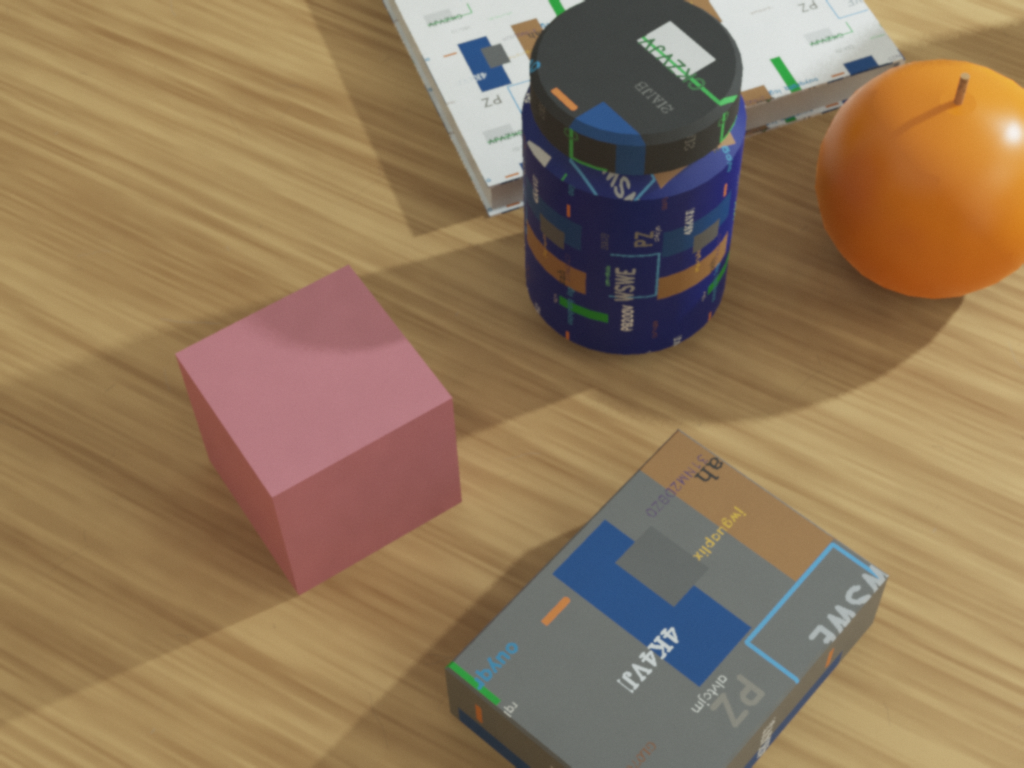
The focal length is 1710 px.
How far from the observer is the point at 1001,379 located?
496 millimetres

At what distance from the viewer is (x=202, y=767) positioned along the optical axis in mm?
434

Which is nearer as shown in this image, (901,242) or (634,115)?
(634,115)

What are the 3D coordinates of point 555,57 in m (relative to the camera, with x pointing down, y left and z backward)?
(-0.084, -0.011, -0.441)

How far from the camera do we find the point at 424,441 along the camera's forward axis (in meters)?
0.441

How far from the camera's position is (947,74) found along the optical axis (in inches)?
18.84

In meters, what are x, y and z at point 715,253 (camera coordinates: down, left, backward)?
(-0.036, -0.057, -0.475)

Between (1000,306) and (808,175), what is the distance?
0.074 m

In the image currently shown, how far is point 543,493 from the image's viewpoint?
0.478 metres

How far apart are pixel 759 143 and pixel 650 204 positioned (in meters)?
0.121

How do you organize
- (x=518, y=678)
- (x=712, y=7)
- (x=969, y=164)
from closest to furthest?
(x=518, y=678) < (x=969, y=164) < (x=712, y=7)

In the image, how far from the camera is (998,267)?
0.480m

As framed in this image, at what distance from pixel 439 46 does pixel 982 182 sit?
0.186 metres

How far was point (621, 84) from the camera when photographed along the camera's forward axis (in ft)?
1.427

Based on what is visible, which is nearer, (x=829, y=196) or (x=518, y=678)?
(x=518, y=678)

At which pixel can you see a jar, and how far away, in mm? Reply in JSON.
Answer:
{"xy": [631, 171], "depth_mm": 434}

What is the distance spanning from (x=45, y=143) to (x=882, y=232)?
10.64 inches

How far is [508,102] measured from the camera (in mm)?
542
